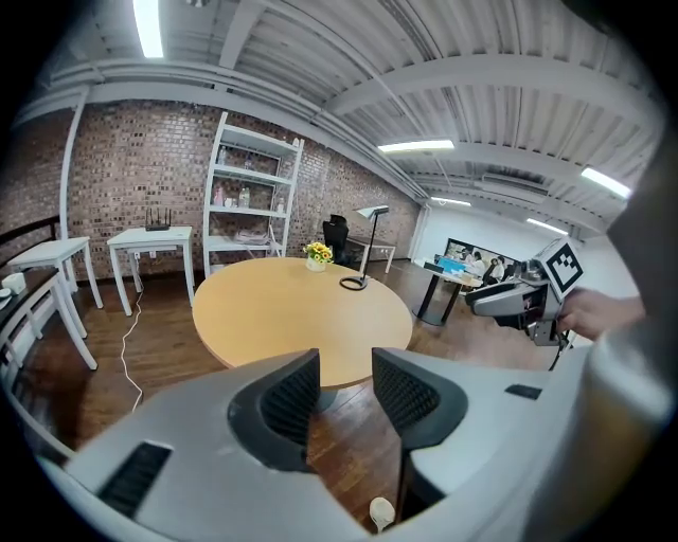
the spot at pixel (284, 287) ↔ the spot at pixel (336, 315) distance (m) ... 0.311
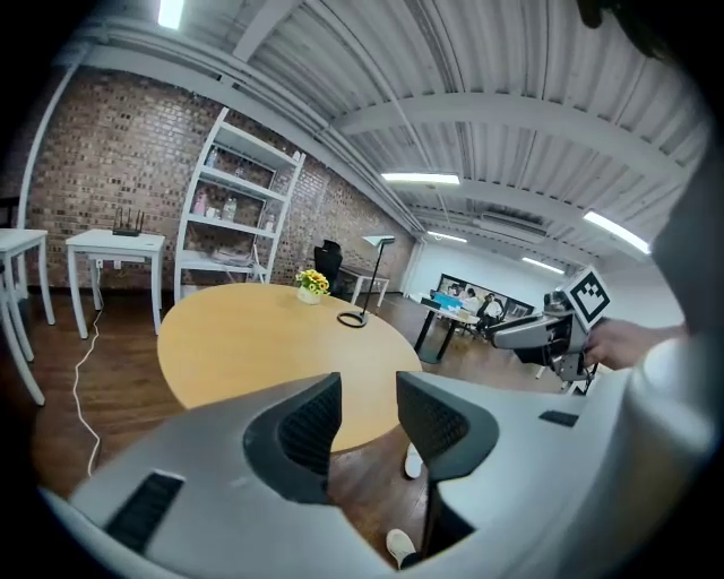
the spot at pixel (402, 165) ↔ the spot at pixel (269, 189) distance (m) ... 2.740
